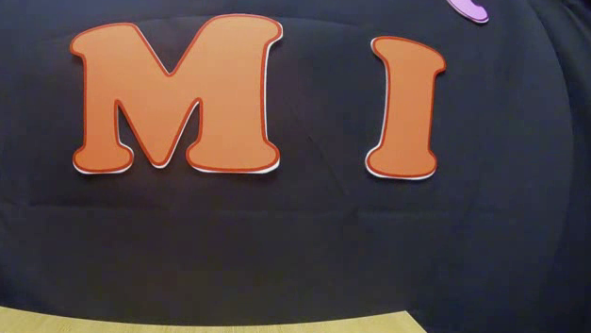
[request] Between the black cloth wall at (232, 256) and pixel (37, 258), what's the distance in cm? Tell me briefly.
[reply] Pixel (37, 258) lies at a distance from the black cloth wall at (232, 256) of about 41.9 cm.
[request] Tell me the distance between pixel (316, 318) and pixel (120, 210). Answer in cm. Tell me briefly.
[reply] As the crow flies, pixel (316, 318) to pixel (120, 210) is 47.8 cm.
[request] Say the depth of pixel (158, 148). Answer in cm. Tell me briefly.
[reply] The depth of pixel (158, 148) is 44.9 cm.
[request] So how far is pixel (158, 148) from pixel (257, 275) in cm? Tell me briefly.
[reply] Going straight from pixel (158, 148) to pixel (257, 275) covers 31.8 cm.
